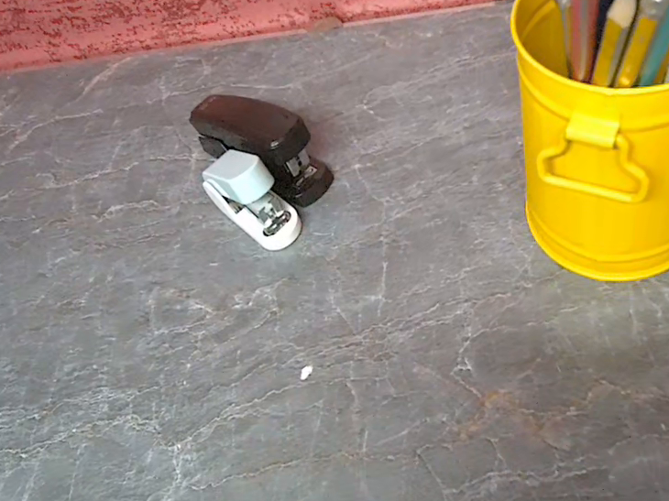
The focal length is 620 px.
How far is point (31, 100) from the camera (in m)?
0.511
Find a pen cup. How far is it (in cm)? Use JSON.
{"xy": [620, 149], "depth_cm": 23.1}
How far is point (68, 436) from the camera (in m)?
0.316
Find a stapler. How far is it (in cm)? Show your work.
Location: (241, 123)
Opposite edges: (200, 103), (331, 182)
Size in the image = √((331 - 200)² + (182 - 103)²) = 153 px
Real size ≈ 9.8 cm
Depth = focal length · real size / size in the image = 620 · 9.8 / 153 = 39.7 cm
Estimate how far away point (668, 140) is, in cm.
23.5
